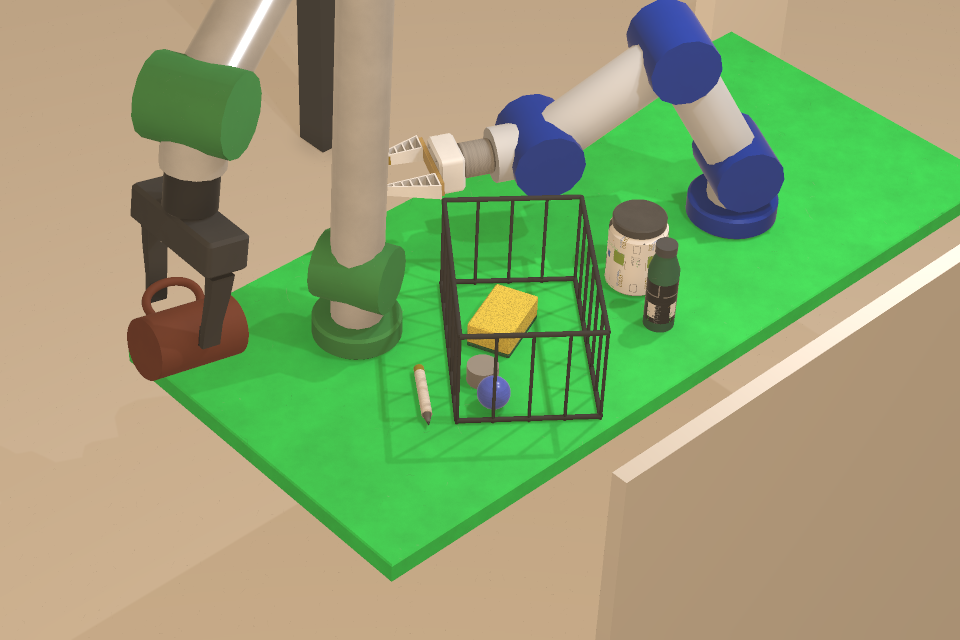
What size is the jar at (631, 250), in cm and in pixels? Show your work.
Actual size ≈ 13.0 cm
Opposite edges: (618, 291), (647, 201)
Size in pixels = sqrt((647 - 618)^2 + (291 - 201)^2) = 95 px
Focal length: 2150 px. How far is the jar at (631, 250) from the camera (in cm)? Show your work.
Depth = focal length * actual size / size in pixels = 2150 * 13.0 / 95 = 294.2 cm
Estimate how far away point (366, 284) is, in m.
2.793
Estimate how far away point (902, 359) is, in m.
2.432
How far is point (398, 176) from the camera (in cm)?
473.2
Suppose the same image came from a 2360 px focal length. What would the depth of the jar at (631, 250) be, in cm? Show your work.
Depth = focal length * actual size / size in pixels = 2360 * 13.0 / 95 = 322.9 cm
